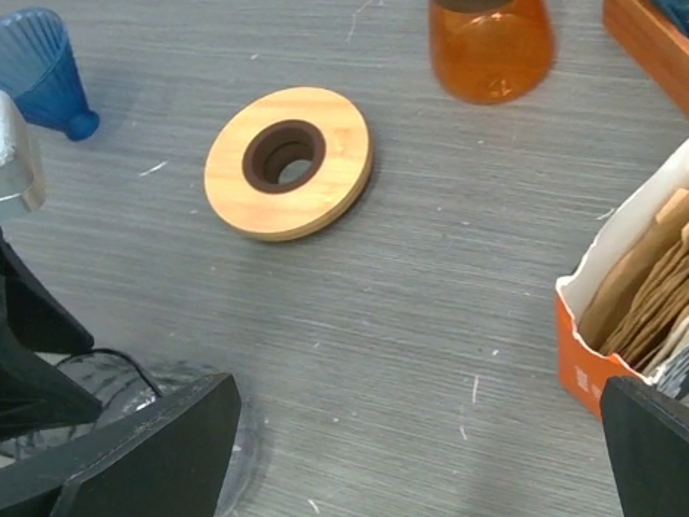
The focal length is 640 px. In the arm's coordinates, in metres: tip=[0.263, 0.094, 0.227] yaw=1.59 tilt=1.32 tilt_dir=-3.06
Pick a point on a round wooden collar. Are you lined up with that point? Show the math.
Round wooden collar: at (304, 125)
Spot straight below the gripper: (508, 512)
Gap right in the image ≈ -0.124 m
Gap up in the image ≈ 0.256 m
Image right, in the arm's axes = (cos(yaw), sin(yaw)) = (cos(1.59), sin(1.59)) = (-0.019, 1.000)
Image up, in the arm's axes = (-sin(yaw), cos(yaw)) = (-1.000, -0.019)
Move = gap right · image right + gap up · image up = -0.124 · (-0.019, 1.000) + 0.256 · (-1.000, -0.019) = (-0.254, -0.129) m
Target = tip + move = (0.263, 0.094) + (-0.254, -0.129) = (0.009, -0.035) m
Length of the move = √((-0.254)² + (-0.129)²) = 0.285 m
Lined up (within 0.02 m)? 0.285 ≥ 0.02, so no
